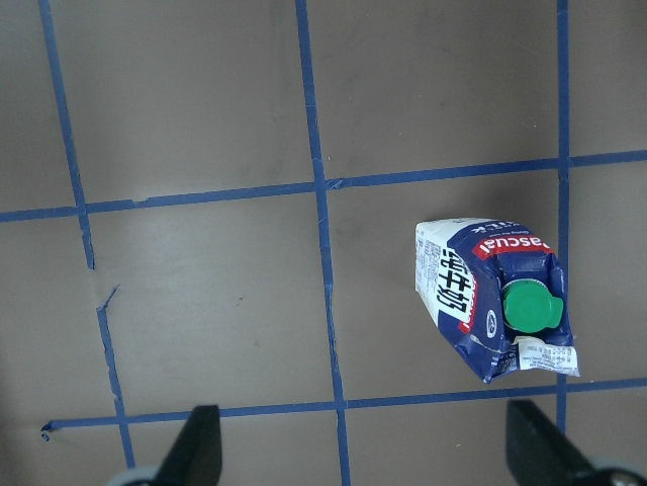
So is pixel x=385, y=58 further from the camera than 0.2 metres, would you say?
yes
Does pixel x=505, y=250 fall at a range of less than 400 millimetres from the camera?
yes
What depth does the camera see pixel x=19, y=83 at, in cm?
45.7 centimetres.
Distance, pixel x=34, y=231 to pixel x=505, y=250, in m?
Just about 0.457 metres.
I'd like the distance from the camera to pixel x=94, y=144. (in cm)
Roughly 46.7 centimetres.
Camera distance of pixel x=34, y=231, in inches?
I'd say 19.2 inches.
